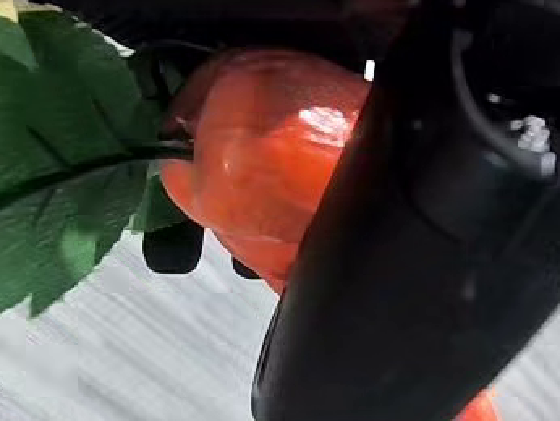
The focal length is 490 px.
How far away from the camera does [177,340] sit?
87.1 cm

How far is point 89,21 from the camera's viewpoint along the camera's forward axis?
79mm

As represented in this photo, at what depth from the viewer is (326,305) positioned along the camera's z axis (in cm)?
6.4

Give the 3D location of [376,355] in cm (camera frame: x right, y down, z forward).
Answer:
(1.3, 1.9, 6.4)

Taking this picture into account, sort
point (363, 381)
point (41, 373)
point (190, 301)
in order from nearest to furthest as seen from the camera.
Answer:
point (363, 381) → point (41, 373) → point (190, 301)

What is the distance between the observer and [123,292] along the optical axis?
33.92 inches

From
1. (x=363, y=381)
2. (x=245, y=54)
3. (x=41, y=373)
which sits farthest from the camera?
(x=41, y=373)

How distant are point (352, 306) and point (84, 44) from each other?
6.9 cm

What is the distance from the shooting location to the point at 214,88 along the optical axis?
91 mm

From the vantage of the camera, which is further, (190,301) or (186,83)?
(190,301)

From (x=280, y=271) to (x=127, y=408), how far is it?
76.2 centimetres

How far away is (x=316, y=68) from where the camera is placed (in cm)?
8.7

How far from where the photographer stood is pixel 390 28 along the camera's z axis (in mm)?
70

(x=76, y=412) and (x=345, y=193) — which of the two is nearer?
(x=345, y=193)

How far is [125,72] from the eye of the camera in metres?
0.096

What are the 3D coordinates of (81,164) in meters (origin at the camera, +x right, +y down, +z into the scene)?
(-0.037, -0.009, 0.094)

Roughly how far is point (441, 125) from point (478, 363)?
31 millimetres

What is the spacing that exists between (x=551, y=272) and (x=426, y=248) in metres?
0.013

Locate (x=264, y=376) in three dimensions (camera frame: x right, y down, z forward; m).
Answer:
(-0.002, 0.027, 0.082)

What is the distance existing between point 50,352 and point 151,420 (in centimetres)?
18.0

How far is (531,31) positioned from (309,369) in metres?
0.051

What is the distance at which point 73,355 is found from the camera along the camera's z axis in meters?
0.761

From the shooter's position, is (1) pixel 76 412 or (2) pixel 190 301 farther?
(2) pixel 190 301
